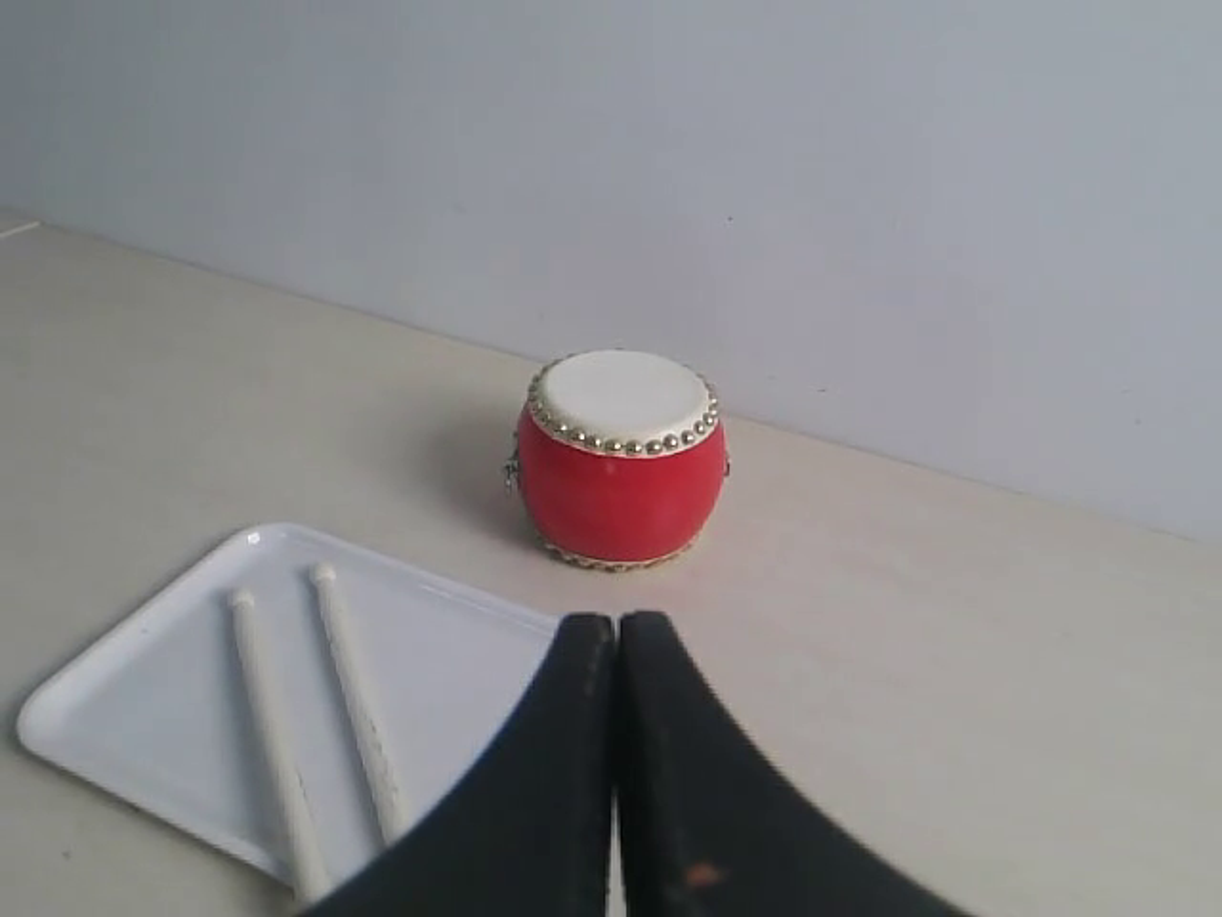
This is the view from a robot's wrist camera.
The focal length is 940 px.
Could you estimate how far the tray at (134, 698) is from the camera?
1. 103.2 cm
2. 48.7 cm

2. 48.7 cm

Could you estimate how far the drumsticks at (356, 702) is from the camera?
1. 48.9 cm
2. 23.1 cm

1. 48.9 cm

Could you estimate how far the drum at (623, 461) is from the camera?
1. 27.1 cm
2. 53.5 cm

2. 53.5 cm

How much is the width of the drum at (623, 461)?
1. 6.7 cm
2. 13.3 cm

2. 13.3 cm

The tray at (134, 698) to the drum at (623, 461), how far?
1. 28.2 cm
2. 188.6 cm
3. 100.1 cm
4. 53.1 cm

1. 28.2 cm

